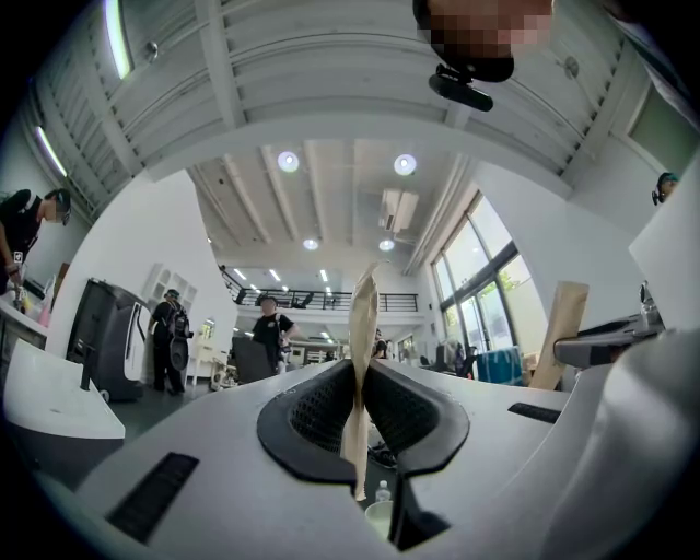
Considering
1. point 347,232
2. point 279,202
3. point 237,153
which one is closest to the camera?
point 237,153

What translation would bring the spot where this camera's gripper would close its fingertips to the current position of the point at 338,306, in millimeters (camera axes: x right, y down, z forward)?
(-634, 1065, 6489)

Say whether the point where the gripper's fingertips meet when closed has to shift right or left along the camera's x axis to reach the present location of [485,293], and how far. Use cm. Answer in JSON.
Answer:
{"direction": "right", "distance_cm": 305.6}

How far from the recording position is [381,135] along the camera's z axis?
1.040 metres

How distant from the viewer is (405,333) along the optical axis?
7106mm

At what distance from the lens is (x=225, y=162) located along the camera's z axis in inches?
150.82

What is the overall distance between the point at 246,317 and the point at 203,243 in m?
4.262

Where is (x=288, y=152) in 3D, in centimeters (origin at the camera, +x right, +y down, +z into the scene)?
(-156.7, -302.1, 322.7)

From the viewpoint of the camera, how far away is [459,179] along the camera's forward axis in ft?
10.983

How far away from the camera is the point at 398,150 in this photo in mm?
3829

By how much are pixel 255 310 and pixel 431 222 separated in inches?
285.98

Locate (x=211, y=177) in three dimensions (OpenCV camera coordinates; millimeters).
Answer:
(-5115, -3654, 4292)

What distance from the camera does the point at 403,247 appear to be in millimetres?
7034

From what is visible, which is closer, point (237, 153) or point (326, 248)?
point (237, 153)

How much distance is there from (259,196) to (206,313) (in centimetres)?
463.4

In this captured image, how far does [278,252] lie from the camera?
737.5 cm

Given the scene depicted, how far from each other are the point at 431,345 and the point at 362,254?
4.635m

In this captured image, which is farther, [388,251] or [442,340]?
[388,251]

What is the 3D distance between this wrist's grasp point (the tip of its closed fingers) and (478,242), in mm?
4704

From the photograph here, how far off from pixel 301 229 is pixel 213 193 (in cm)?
394.2

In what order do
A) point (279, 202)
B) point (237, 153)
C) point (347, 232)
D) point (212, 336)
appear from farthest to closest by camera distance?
point (347, 232), point (279, 202), point (237, 153), point (212, 336)

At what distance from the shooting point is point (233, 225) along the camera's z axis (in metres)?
6.397

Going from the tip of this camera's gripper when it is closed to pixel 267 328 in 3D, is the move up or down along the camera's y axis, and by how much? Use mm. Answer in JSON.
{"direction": "down", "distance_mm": 570}

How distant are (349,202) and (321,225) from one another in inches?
60.92

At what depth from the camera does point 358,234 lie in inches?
271.46

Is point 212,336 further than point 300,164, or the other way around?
point 300,164

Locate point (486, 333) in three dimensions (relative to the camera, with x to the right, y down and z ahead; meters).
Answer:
(3.006, 1.230, 3.089)
